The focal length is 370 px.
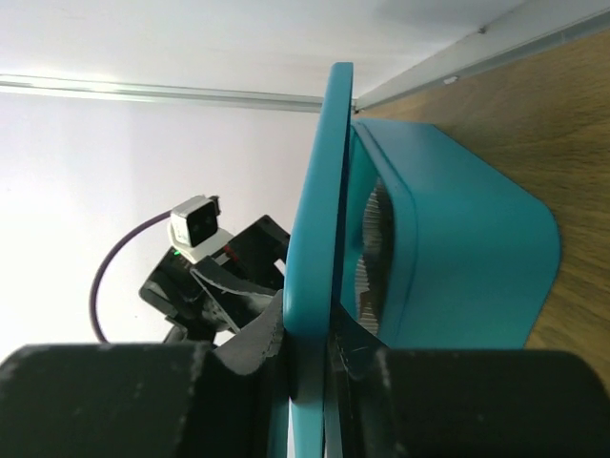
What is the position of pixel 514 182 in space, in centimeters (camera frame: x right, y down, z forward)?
(9.0, -1.9, 16.0)

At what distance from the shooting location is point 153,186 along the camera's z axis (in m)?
0.750

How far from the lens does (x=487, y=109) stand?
189 millimetres

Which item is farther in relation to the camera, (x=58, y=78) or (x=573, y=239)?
(x=58, y=78)

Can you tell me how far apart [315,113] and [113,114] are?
39.4cm

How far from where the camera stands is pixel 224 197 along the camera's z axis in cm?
79.0

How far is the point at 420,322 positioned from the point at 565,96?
104mm

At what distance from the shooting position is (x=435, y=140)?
21.4 centimetres

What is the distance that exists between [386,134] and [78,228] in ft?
2.454

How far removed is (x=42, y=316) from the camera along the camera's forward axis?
0.790 m

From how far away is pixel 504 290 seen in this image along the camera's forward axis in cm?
14.0

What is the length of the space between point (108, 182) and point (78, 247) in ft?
0.515

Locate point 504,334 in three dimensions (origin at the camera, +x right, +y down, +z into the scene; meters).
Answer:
(0.081, 0.046, 0.151)

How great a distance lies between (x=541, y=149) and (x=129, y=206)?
764 millimetres

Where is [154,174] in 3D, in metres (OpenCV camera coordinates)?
(-0.316, -0.105, 0.743)

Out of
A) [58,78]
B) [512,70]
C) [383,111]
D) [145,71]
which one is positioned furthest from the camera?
[58,78]

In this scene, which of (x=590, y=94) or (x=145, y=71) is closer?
(x=590, y=94)

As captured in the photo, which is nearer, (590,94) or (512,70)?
(590,94)

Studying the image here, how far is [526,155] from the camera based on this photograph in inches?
6.11

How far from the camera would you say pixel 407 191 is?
0.457 feet

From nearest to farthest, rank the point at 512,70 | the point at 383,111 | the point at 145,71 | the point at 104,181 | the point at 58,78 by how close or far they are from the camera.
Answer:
the point at 512,70
the point at 383,111
the point at 145,71
the point at 58,78
the point at 104,181

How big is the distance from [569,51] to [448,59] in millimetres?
135

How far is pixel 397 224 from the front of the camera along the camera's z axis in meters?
0.130
